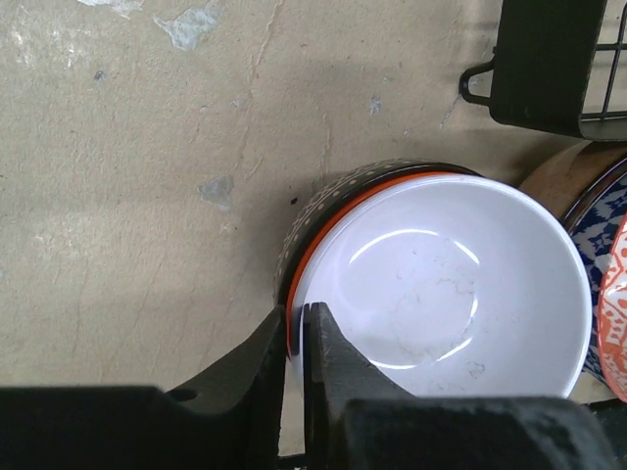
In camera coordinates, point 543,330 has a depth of 6 inches.
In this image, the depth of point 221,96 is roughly 7 inches.
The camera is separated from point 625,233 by 9 inches.
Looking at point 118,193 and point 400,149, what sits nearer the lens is point 118,193.
